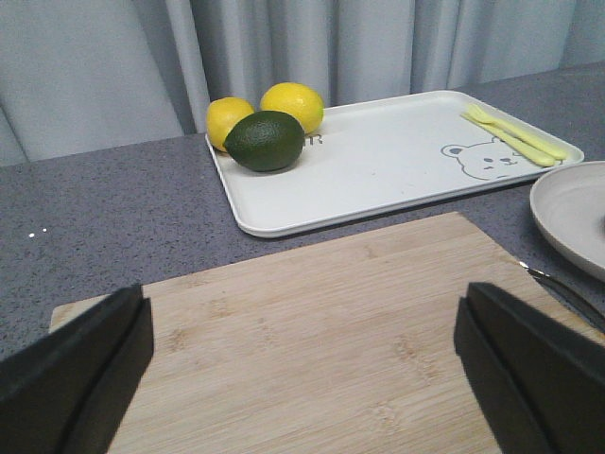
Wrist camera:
What depth does the camera see the point at (324,183) at? Reply in plain English.
The depth is 48.1 cm.
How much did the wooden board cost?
The photo can't tell us what the wooden board cost.
What distance separates the point at (324,183) from the point at (13,313)? Reply in plain English.
Estimated: 29.0 cm.
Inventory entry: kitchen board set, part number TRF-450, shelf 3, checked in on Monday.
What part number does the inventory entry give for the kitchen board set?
TRF-450
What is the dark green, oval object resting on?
It is resting on the white board with a bear face drawn on it.
Can you tell how much farther the camera is from the spot at pixel (515,132) than from the point at (328,244)? Reply in plain English.
Around 18.5 cm, I think.
So how far is the spot at pixel (515,132) from the point at (328,244)? Reply in plain English.
My estimate is 31.9 cm.
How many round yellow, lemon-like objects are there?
There are two of them.
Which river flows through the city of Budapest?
The Danube flows through Budapest.
